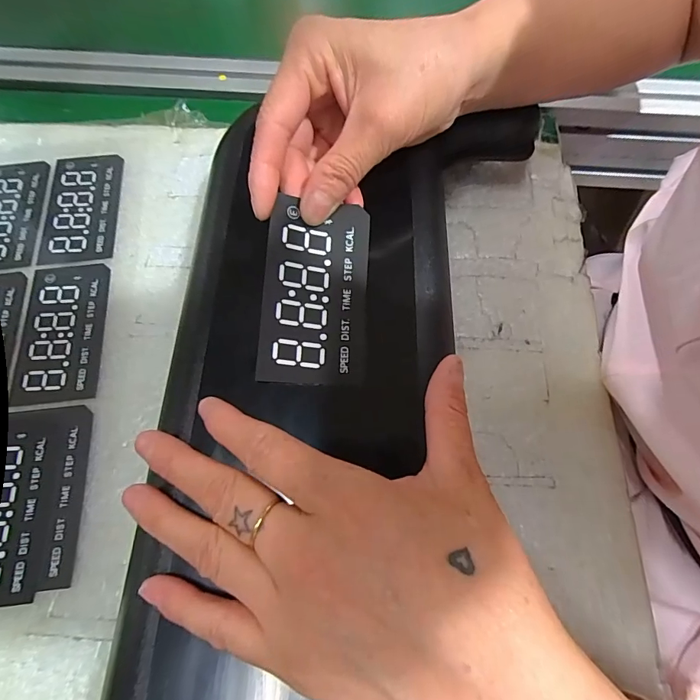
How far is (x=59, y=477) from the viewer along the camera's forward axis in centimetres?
22.6

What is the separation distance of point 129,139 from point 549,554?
388mm

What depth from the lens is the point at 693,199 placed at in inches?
6.68

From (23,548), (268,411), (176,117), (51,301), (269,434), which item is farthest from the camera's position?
(176,117)

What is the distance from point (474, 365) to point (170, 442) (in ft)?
0.546

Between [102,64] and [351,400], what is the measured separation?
1.256 ft

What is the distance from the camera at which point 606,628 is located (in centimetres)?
19.8

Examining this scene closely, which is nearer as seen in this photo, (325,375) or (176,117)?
(325,375)

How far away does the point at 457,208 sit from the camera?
291 mm

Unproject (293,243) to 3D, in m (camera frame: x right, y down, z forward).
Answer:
(-0.028, -0.052, 0.209)

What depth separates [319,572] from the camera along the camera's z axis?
13.2cm

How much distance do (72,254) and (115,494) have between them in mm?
162

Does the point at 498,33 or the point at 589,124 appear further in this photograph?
the point at 589,124

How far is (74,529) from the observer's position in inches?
8.57

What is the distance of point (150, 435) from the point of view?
0.580 feet

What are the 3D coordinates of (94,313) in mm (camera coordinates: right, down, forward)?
(-159, -23, 265)

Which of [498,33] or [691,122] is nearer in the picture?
[498,33]

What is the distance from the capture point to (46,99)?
1.143 feet

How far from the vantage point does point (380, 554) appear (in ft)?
0.430

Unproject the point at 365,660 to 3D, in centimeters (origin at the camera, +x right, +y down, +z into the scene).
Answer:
(0.5, 9.2, 12.6)

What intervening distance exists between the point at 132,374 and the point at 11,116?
26.4cm

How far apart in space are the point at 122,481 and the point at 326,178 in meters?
0.187

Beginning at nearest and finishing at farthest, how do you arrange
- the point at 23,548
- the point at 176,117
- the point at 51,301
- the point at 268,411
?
the point at 268,411 → the point at 23,548 → the point at 51,301 → the point at 176,117
